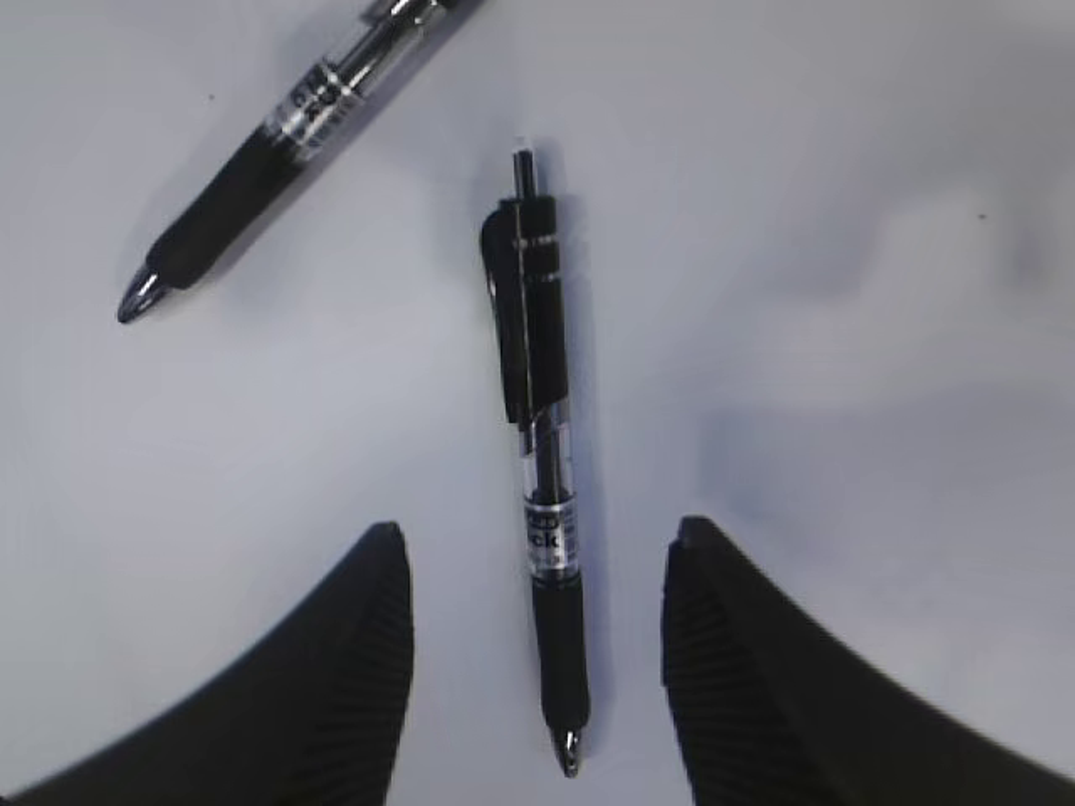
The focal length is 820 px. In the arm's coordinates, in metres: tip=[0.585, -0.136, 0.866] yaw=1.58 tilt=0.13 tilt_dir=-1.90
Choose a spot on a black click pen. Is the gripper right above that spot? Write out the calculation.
Black click pen: at (341, 83)
Where the gripper would land: (560, 396)
Error right in the picture ≈ -0.042 m
Error up in the picture ≈ 0.060 m
Picture right, in the arm's axes = (cos(yaw), sin(yaw)) = (cos(1.58), sin(1.58)) = (-0.009, 1.000)
Picture up, in the arm's axes = (-sin(yaw), cos(yaw)) = (-1.000, -0.009)
Move = error right × picture right + error up × picture up = -0.042 × (-0.009, 1.000) + 0.060 × (-1.000, -0.009) = (-0.060, -0.043) m
Goal = tip + move = (0.585, -0.136) + (-0.060, -0.043) = (0.525, -0.179) m
Distance to move = √((-0.060)² + (-0.043)²) = 0.074 m
Lined up (within 0.02 m)? 0.074 ≥ 0.02, so no
